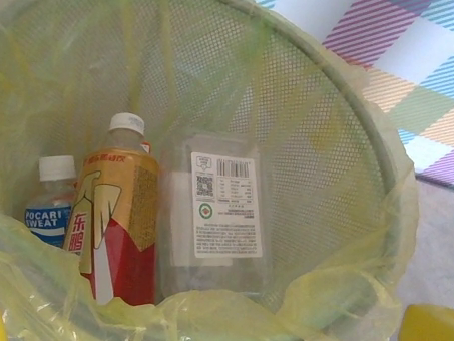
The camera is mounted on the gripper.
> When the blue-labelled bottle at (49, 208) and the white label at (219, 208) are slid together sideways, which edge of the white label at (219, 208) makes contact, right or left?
left
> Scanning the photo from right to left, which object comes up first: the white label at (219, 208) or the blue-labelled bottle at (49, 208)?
the white label
